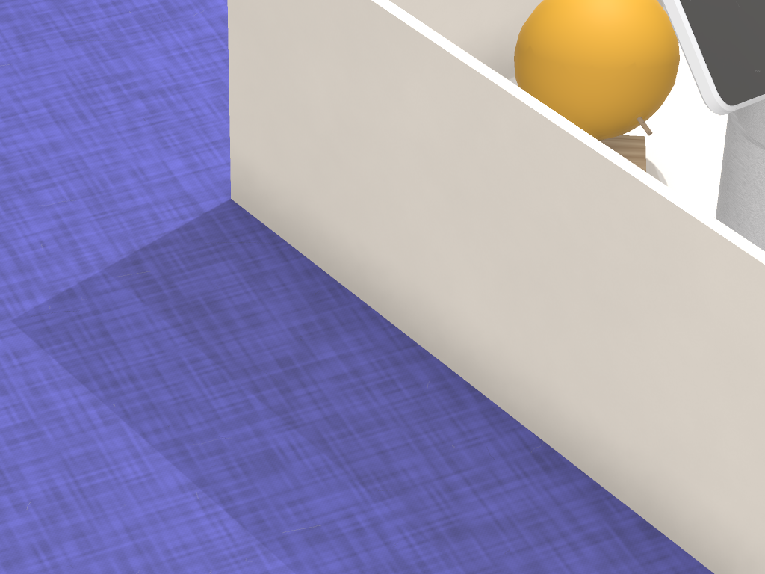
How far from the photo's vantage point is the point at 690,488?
1.158 m

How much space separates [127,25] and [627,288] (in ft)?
1.473

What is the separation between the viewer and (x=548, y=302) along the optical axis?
3.892 ft

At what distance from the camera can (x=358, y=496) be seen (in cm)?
120.2

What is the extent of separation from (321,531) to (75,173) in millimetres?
287

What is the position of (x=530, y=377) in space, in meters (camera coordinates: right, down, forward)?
(0.066, 0.040, 1.221)

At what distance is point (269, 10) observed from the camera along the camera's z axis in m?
1.271

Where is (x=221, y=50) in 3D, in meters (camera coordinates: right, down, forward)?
(-0.086, -0.127, 1.472)

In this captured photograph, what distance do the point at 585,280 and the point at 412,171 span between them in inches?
4.42

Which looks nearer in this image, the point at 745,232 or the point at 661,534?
the point at 661,534

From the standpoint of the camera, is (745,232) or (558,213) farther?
(745,232)

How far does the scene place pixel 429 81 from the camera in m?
1.190

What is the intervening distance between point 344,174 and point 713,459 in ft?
0.795

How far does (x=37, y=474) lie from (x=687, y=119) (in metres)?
0.415

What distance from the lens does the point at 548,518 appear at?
1.194m

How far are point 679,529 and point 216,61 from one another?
1.388ft

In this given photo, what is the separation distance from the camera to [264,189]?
1.339 metres

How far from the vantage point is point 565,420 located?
3.977 ft

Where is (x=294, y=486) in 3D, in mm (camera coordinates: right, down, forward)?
(-39, 88, 1206)

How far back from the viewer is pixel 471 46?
1424 millimetres
